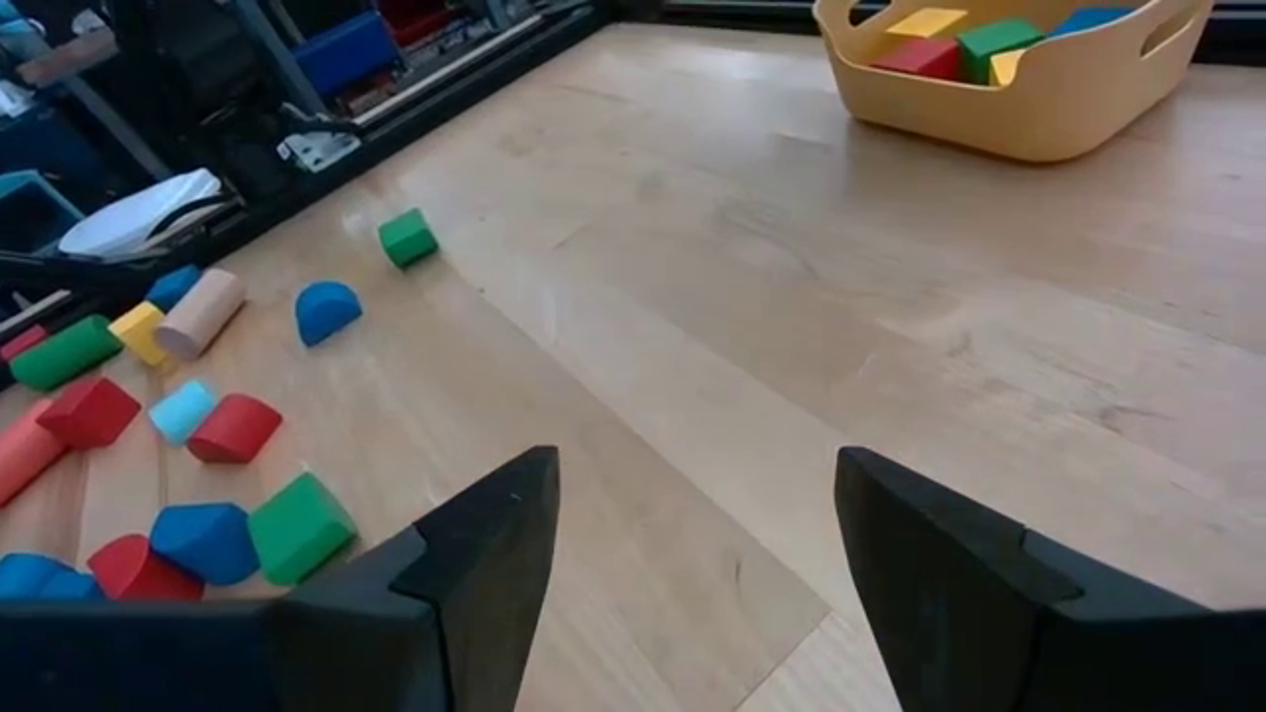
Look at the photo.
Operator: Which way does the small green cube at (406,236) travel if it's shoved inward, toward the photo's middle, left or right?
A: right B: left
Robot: A
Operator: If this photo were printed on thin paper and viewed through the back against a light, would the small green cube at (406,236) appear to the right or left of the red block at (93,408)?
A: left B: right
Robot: A
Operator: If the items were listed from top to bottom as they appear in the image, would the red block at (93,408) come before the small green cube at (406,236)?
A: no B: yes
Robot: A
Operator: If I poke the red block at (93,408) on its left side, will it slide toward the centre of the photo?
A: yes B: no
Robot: A
